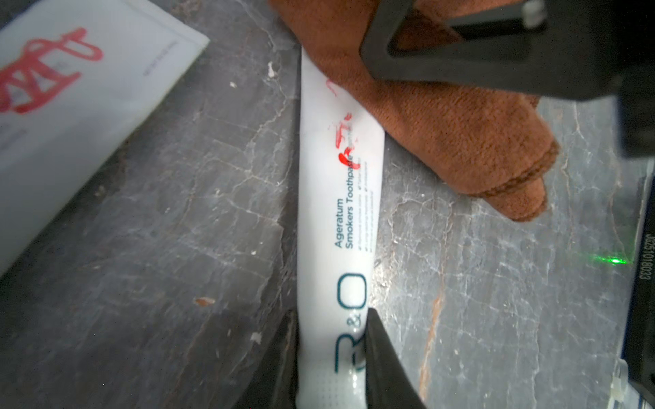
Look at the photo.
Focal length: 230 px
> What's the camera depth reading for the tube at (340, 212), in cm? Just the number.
10
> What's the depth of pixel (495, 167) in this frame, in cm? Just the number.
10
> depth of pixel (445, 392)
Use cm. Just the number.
12
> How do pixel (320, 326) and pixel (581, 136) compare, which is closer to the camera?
pixel (320, 326)
